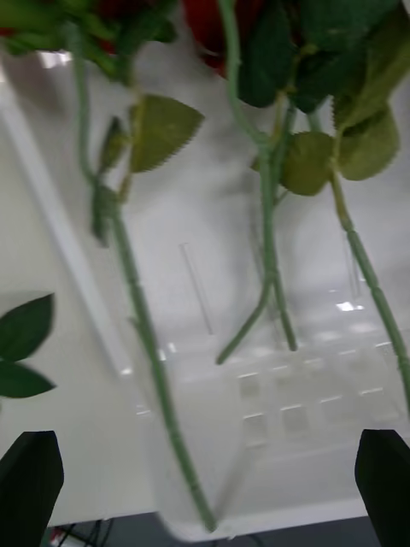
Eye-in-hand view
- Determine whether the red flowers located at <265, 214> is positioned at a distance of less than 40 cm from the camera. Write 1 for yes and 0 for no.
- 1
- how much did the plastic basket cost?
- can't tell from a photo
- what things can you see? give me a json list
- ["red flowers", "green stems", "green leaves", "white plastic basket", "white table surface", "black gripper fingers", "dark cables"]
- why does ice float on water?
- ice is less dense than liquid water, so it floats.
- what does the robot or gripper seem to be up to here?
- it seems to be picking up or placing fake flower stems in a basket.
